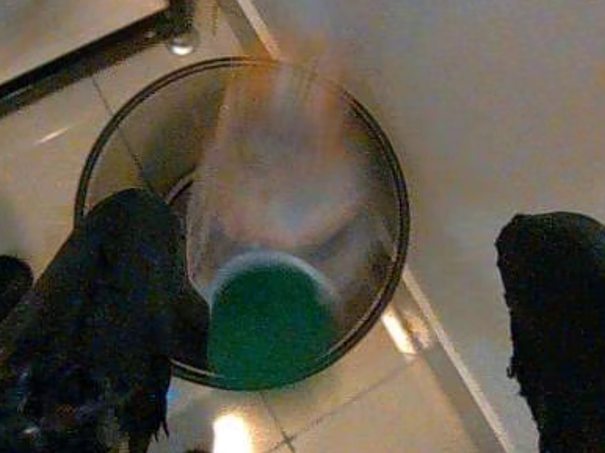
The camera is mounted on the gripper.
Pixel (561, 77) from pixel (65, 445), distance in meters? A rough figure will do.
0.27 metres

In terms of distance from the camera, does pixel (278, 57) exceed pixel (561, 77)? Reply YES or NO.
YES

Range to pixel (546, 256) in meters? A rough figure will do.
0.09 metres

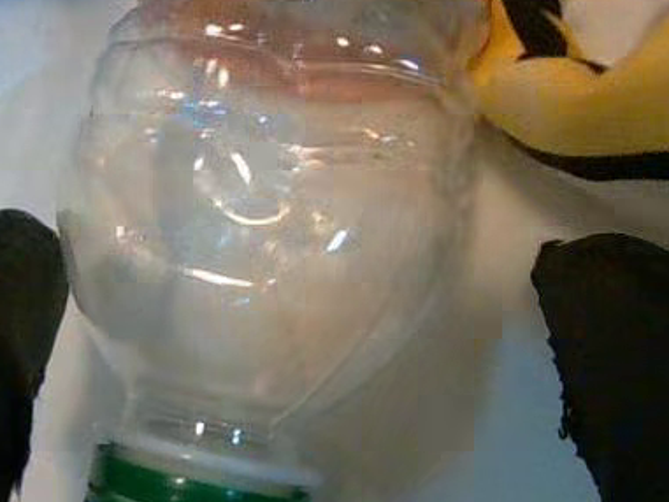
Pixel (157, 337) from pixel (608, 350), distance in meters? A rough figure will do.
0.05 metres

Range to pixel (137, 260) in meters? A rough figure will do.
0.09 metres

